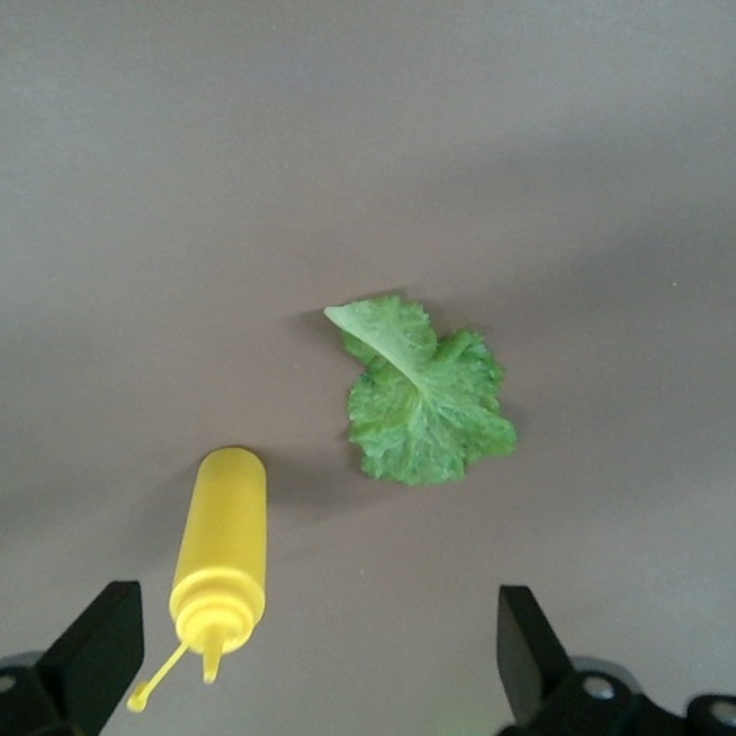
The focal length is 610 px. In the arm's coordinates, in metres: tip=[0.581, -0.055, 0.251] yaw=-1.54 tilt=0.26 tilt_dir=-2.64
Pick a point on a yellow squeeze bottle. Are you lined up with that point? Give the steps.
Yellow squeeze bottle: pixel (216, 595)
Going straight down, the gripper lands at: (299, 340)
Gap right in the image ≈ -0.048 m
Gap up in the image ≈ -0.088 m
Image right, in the arm's axes = (cos(yaw), sin(yaw)) = (cos(-1.54), sin(-1.54)) = (0.031, -1.000)
Image up, in the arm's axes = (-sin(yaw), cos(yaw)) = (1.000, 0.031)
Move = gap right · image right + gap up · image up = -0.048 · (0.031, -1.000) + (-0.088) · (1.000, 0.031) = (-0.089, 0.045) m
Target = tip + move = (0.581, -0.055) + (-0.089, 0.045) = (0.492, -0.010) m
Distance to move = √((-0.089)² + 0.045²) = 0.100 m
Lined up (within 0.02 m)? 0.100 ≥ 0.02, so no
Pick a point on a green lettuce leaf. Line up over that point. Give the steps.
Green lettuce leaf: pixel (426, 418)
Going straight down, the gripper lands at: (299, 340)
Gap right in the image ≈ 0.084 m
Gap up in the image ≈ -0.057 m
Image right, in the arm's axes = (cos(yaw), sin(yaw)) = (cos(-1.54), sin(-1.54)) = (0.031, -1.000)
Image up, in the arm's axes = (-sin(yaw), cos(yaw)) = (1.000, 0.031)
Move = gap right · image right + gap up · image up = 0.084 · (0.031, -1.000) + (-0.057) · (1.000, 0.031) = (-0.054, -0.086) m
Target = tip + move = (0.581, -0.055) + (-0.054, -0.086) = (0.527, -0.141) m
Distance to move = √((-0.054)² + (-0.086)²) = 0.102 m
Lined up already (within 0.02 m)? 0.102 ≥ 0.02, so no
